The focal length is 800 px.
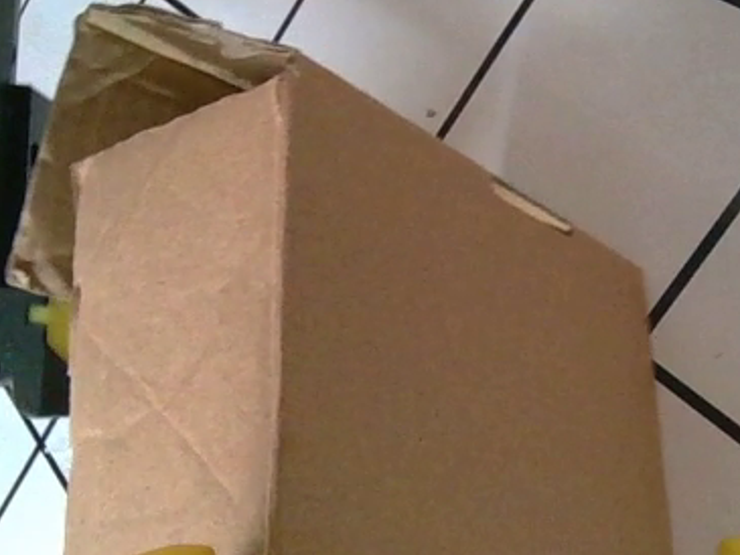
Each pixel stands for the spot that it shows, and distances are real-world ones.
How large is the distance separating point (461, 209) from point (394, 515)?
5.8 cm

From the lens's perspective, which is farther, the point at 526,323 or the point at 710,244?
the point at 710,244

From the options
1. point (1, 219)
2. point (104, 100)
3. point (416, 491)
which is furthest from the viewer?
point (1, 219)

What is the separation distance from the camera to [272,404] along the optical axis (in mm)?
100

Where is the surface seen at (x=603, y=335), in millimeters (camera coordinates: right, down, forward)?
(57, 14, 192)

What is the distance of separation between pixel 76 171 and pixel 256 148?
45 millimetres

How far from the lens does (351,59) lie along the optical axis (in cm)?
31.0

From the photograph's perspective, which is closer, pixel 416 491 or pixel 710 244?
pixel 416 491

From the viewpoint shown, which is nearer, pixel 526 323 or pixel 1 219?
pixel 526 323

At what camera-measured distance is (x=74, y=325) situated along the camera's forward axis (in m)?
0.134

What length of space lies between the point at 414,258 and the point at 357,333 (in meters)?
0.021

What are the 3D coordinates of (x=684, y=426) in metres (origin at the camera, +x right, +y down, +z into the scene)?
(0.085, 0.041, 0.210)

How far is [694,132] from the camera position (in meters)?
0.223

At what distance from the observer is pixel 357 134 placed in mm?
124

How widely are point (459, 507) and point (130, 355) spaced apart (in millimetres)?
55

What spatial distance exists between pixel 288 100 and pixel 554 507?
92 mm

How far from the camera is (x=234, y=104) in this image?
0.117m

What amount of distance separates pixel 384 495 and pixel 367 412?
12 mm

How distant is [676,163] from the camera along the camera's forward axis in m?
0.225

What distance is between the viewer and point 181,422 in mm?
110

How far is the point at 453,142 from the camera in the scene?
0.899ft

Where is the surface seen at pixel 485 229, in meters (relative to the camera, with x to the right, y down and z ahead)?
(0.022, -0.009, 0.152)

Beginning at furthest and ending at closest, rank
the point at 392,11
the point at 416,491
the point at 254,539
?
the point at 392,11
the point at 416,491
the point at 254,539
